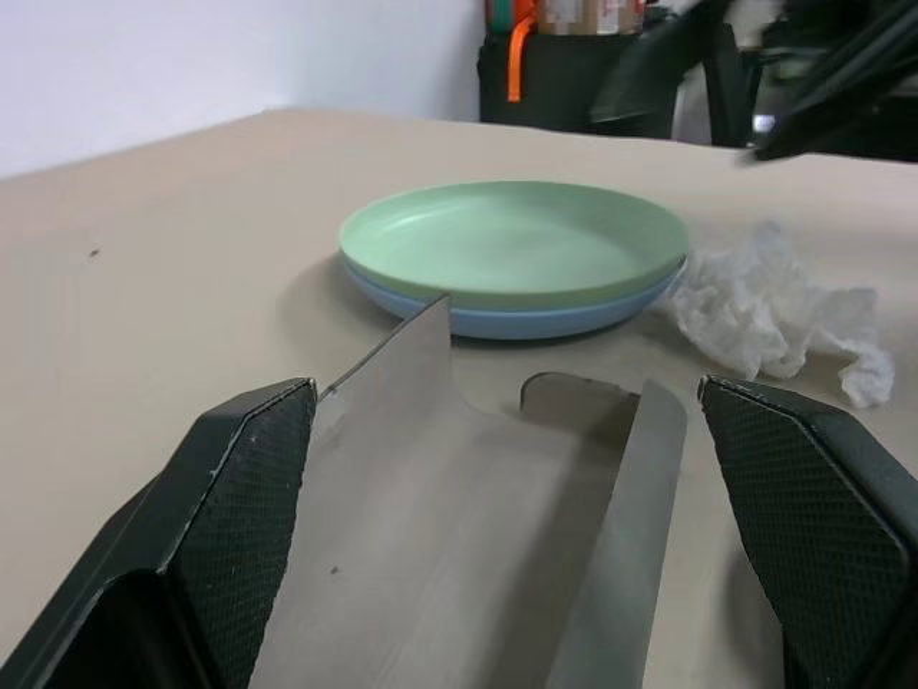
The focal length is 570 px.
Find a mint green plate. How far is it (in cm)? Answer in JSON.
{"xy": [502, 244], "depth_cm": 36.2}
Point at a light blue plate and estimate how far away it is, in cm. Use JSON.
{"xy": [485, 323], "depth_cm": 25.2}
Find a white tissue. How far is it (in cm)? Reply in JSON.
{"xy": [748, 305], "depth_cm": 23.7}
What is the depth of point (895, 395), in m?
0.228
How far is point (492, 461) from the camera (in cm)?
20.6
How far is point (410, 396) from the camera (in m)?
0.196
